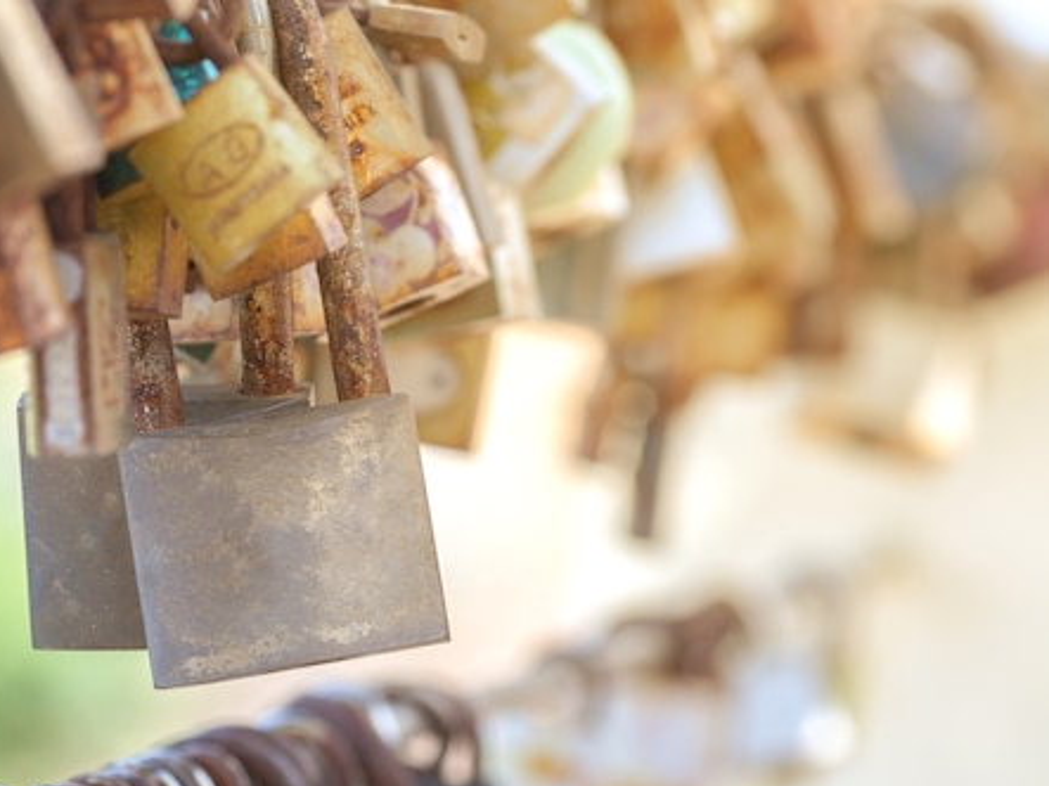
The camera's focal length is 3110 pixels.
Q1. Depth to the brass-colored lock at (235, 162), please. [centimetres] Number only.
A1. 47.3

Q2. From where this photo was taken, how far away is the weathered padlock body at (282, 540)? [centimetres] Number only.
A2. 50.6

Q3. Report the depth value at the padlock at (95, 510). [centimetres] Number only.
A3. 55.0

